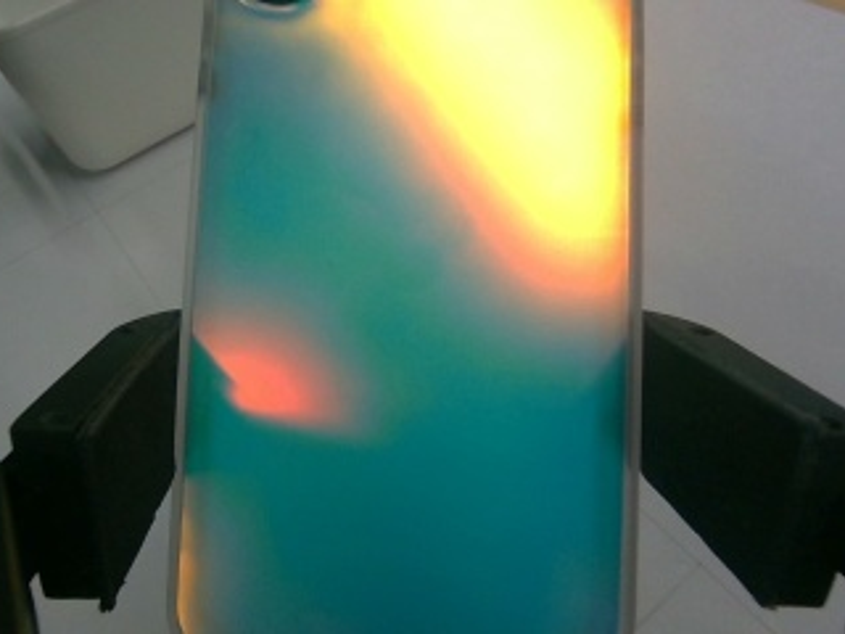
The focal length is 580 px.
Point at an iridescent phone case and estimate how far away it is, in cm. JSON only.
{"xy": [402, 500], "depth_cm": 8.0}
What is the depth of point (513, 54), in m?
0.082
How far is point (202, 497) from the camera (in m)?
0.080
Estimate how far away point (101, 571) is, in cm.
6.5
